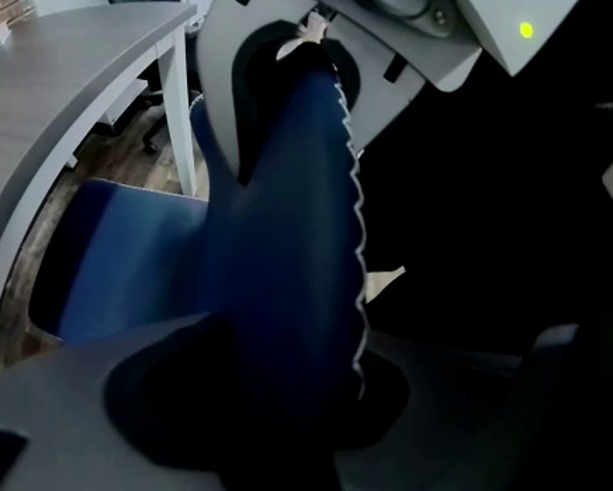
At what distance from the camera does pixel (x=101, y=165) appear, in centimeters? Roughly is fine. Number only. 67
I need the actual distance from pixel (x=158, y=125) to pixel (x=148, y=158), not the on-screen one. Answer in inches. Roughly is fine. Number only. 7
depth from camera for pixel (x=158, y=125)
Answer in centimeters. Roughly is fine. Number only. 75
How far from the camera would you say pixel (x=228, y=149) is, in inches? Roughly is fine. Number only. 4
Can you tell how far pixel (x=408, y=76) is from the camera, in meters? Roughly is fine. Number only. 0.07
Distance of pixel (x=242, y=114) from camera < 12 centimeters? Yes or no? Yes
